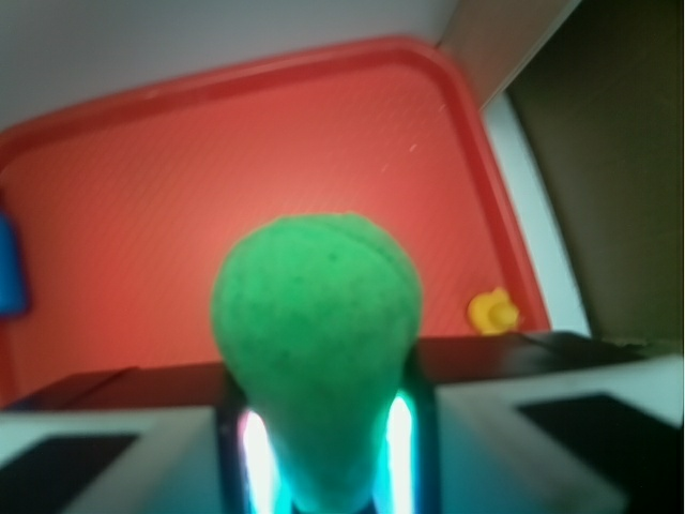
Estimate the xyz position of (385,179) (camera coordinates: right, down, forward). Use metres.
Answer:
(0.048, -0.066, 0.282)

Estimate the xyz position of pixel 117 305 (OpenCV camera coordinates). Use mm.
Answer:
(-159, 33, 264)

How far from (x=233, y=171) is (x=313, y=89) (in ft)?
0.313

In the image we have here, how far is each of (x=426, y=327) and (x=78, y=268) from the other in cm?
27.3

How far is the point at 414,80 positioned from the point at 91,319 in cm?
32.3

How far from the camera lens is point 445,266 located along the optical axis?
0.275 meters

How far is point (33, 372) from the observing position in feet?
0.835

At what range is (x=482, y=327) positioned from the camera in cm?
25.9

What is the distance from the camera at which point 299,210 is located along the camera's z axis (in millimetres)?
276

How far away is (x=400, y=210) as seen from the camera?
27.9 centimetres

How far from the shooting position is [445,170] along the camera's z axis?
0.930 feet

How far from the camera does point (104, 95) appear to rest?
0.896ft

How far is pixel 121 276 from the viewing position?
266 mm

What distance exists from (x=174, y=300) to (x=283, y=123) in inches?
6.43
